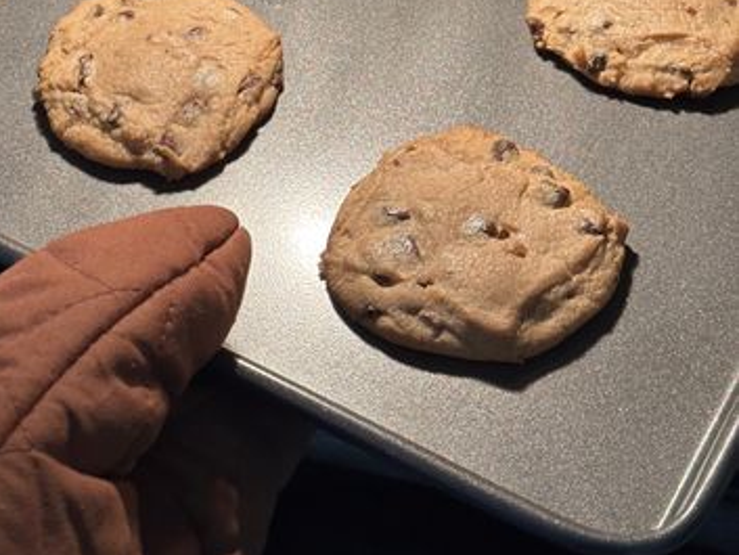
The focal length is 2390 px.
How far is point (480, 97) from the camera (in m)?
0.79
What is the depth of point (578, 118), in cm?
78.2
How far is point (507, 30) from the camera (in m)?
0.81
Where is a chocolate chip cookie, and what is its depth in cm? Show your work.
Position in the image: (472, 248)
Endpoints: (327, 243), (624, 254)
Apparent span = √((624 - 327)² + (254 - 243)²) = 297 px
True span ≈ 9.1 cm
Distance = focal length · true span / apparent span = 2390 · 9.1 / 297 = 73.2 cm
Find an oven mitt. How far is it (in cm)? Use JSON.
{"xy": [63, 453], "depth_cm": 62.7}
